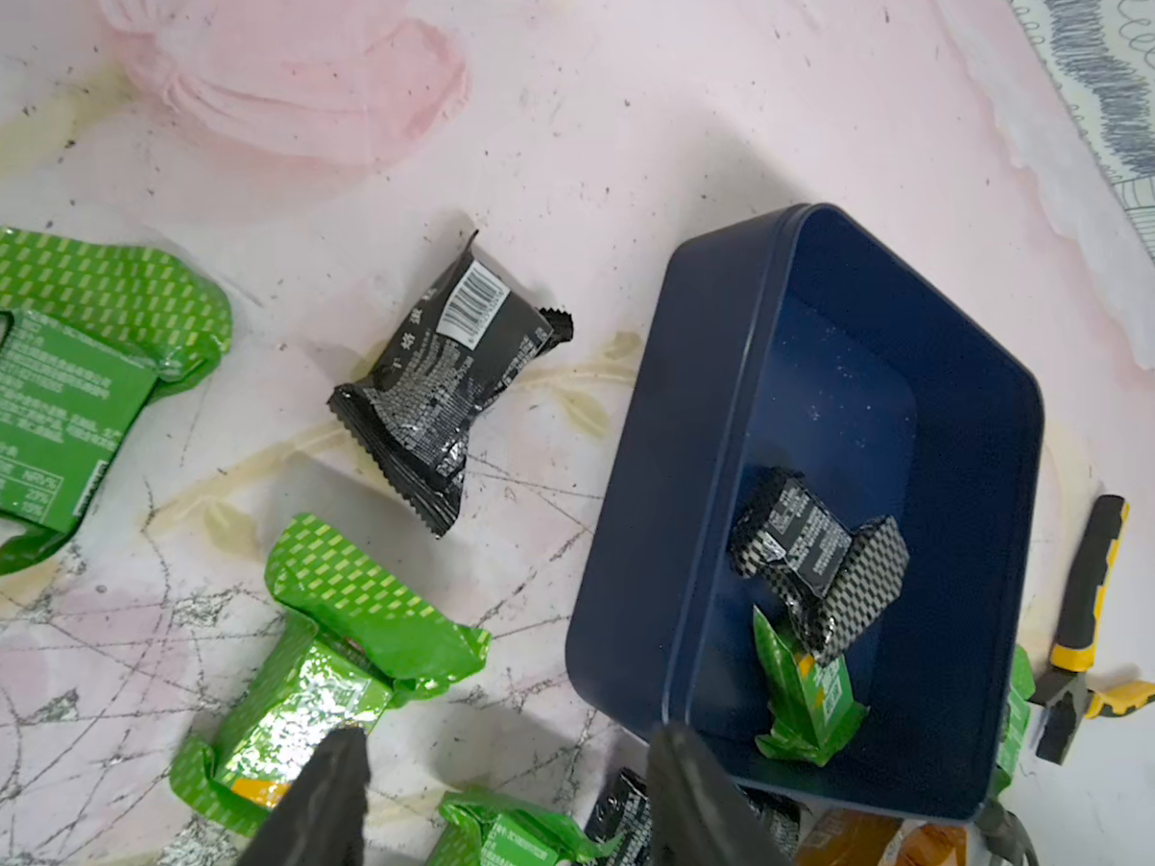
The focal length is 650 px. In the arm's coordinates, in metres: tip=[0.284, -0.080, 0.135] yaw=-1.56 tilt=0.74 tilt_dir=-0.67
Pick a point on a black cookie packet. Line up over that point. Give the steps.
Black cookie packet: at (812, 549)
Where the gripper would land: (338, 621)
Gap right in the picture ~ 0.198 m
Gap up in the picture ~ 0.004 m
Picture right, in the arm's axes = (cos(yaw), sin(yaw)) = (cos(-1.56), sin(-1.56)) = (0.011, -1.000)
Picture up, in the arm's axes = (-sin(yaw), cos(yaw)) = (1.000, 0.011)
Move = gap right * picture right + gap up * picture up = 0.198 * (0.011, -1.000) + 0.004 * (1.000, 0.011) = (0.006, -0.198) m
Target = tip + move = (0.284, -0.080) + (0.006, -0.198) = (0.290, -0.278) m
Length of the move = sqrt(0.006**2 + (-0.198)**2) = 0.198 m
Lined up to begin with (within 0.02 m)? 0.198 >= 0.02, so no
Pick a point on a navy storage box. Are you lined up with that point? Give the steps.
Navy storage box: at (847, 396)
Where the gripper would land: (338, 621)
Gap right in the picture ~ 0.254 m
Gap up in the picture ~ 0.068 m
Picture right, in the arm's axes = (cos(yaw), sin(yaw)) = (cos(-1.56), sin(-1.56)) = (0.011, -1.000)
Picture up, in the arm's axes = (-sin(yaw), cos(yaw)) = (1.000, 0.011)
Move = gap right * picture right + gap up * picture up = 0.254 * (0.011, -1.000) + 0.068 * (1.000, 0.011) = (0.071, -0.253) m
Target = tip + move = (0.284, -0.080) + (0.071, -0.253) = (0.355, -0.333) m
Length of the move = sqrt(0.071**2 + (-0.253)**2) = 0.263 m
Lined up (within 0.02 m)? 0.263 >= 0.02, so no
